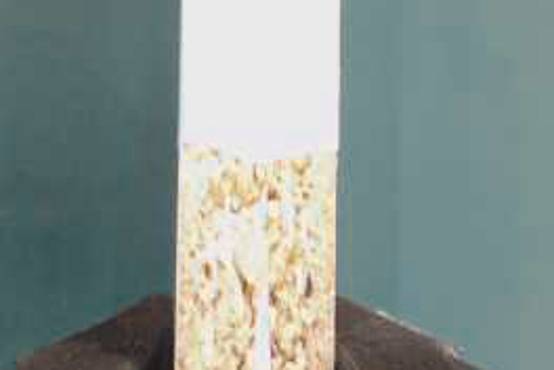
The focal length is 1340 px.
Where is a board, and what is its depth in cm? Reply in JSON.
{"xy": [261, 106], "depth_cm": 12.6}
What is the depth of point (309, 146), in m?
0.117
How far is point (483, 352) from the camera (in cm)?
16.0
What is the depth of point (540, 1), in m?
0.163
